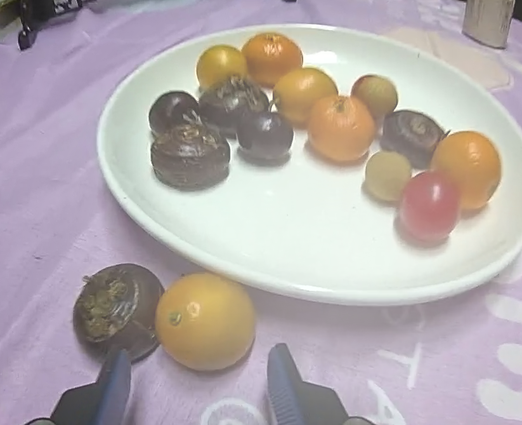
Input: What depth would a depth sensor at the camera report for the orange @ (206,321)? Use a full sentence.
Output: The orange @ (206,321) is at a depth of 12.3 cm.
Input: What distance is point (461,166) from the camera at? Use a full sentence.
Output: Relative to the camera, point (461,166) sits at a depth of 17.2 cm.
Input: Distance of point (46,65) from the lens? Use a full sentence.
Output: The z-distance from the camera to point (46,65) is 34.4 cm.
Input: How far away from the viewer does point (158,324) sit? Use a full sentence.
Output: The distance from the camera to point (158,324) comes out to 12.8 cm.
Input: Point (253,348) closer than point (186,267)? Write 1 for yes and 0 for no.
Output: 1
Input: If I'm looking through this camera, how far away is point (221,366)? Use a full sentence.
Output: Point (221,366) is at a depth of 12.9 cm.
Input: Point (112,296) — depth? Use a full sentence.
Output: Point (112,296) has a depth from the camera of 13.8 cm.
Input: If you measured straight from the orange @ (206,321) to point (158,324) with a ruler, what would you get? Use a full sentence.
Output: A string stretched from the orange @ (206,321) to point (158,324) would measure 1.8 cm.
